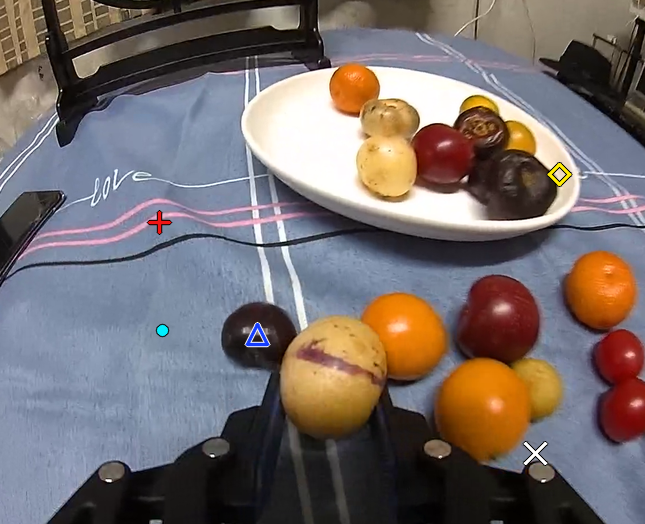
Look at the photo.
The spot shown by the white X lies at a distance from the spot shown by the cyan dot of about 18 centimeters.
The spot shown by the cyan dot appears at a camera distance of 16 centimeters.
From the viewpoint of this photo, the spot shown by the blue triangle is 13 centimeters away.
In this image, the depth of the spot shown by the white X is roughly 11 centimeters.
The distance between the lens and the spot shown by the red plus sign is 20 centimeters.
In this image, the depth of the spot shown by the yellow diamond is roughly 22 centimeters.
